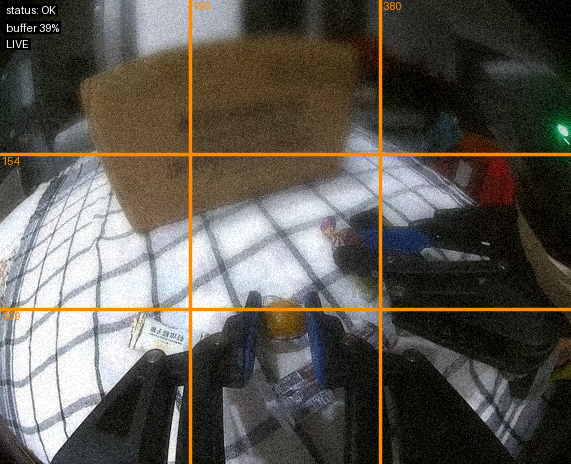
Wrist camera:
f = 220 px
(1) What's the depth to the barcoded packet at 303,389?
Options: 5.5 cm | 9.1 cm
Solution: 9.1 cm
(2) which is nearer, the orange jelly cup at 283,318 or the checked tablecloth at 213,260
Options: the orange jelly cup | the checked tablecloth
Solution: the orange jelly cup
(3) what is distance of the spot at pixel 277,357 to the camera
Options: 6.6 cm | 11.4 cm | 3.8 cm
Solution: 11.4 cm
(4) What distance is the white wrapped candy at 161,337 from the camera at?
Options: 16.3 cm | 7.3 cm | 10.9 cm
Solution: 10.9 cm
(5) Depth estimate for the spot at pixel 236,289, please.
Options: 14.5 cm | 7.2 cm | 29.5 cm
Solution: 14.5 cm
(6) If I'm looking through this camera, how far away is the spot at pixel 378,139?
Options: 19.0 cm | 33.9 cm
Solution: 33.9 cm
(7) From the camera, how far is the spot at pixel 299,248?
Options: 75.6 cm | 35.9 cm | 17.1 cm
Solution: 17.1 cm
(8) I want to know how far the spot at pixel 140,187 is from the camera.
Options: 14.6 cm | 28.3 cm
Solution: 14.6 cm
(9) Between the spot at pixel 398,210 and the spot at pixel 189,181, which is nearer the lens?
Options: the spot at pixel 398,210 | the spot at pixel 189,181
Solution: the spot at pixel 189,181
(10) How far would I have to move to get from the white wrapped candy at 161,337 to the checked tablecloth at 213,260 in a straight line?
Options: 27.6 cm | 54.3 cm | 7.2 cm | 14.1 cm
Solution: 7.2 cm
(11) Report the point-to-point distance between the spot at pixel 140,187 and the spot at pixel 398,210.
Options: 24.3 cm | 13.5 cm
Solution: 24.3 cm
